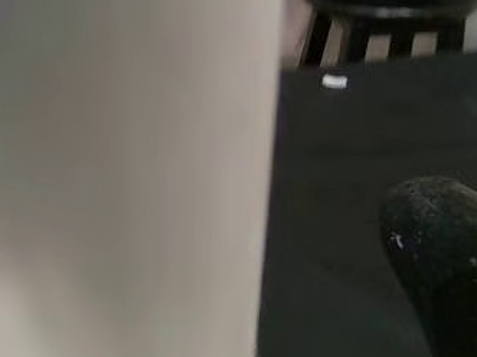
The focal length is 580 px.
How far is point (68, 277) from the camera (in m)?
0.048
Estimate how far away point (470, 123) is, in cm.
46.4
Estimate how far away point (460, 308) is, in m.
0.071
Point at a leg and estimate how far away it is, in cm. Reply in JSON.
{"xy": [320, 23], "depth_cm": 91.1}
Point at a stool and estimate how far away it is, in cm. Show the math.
Position in the image: (401, 13)
Edge pixels: (309, 23), (465, 25)
Span in the image = √((465 - 309)² + (25 - 23)²) = 156 px
Actual span ≈ 21.8 cm
Depth = focal length · actual span / span in the image = 580 · 21.8 / 156 = 81.1 cm
